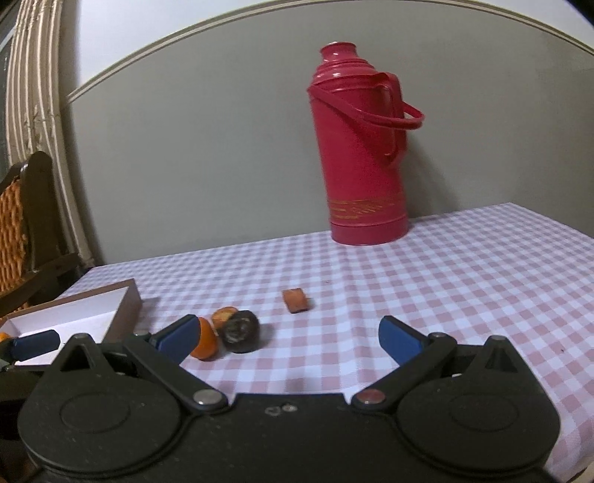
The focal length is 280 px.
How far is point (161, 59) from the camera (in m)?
0.499
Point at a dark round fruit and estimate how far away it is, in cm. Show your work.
Position in the image: (240, 334)
Edges: (239, 310), (239, 353)
Size in the image = 353 - 310 = 43 px
Actual size ≈ 4.1 cm
Depth = focal length * actual size / size in the image = 280 * 4.1 / 43 = 26.7 cm
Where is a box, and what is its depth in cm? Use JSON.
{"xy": [106, 312], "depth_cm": 36.5}
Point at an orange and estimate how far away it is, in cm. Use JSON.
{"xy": [207, 347], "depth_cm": 23.6}
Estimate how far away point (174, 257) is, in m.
0.593
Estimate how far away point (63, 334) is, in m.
0.311
